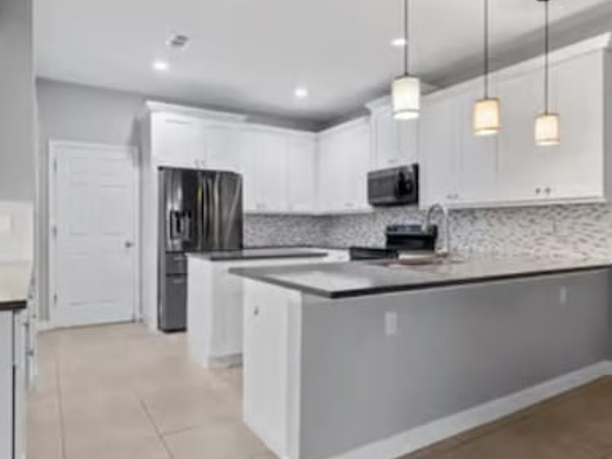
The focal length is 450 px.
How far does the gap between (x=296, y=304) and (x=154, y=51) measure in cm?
299

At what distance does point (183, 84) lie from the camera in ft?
15.9

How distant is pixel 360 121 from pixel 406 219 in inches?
49.6

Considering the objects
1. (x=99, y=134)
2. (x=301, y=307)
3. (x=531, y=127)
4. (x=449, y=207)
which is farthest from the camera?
(x=99, y=134)

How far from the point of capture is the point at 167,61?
4.15 m

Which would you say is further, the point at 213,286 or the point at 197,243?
the point at 197,243

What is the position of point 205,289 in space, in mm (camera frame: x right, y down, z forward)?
(-841, 507, 3783)

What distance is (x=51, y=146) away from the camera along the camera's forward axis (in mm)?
4770

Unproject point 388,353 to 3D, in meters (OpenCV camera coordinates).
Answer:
(0.41, 0.62, 2.25)

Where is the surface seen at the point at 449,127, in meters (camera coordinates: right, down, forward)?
(1.30, -0.93, 4.06)

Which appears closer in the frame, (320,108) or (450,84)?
(450,84)

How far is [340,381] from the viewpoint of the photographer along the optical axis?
2.09 m

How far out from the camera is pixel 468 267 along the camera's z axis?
2.78m

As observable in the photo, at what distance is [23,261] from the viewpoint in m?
3.00

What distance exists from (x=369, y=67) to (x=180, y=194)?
233 centimetres

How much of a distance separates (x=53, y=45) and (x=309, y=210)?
10.8 ft

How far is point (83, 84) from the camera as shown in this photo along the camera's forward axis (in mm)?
4887

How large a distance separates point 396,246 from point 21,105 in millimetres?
3483

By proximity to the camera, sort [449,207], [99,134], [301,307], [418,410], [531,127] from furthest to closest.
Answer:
[99,134] → [449,207] → [531,127] → [418,410] → [301,307]

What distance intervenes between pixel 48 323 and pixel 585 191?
512 cm

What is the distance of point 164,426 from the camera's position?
8.52 ft

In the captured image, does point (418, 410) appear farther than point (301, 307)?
Yes

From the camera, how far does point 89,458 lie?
2244 mm
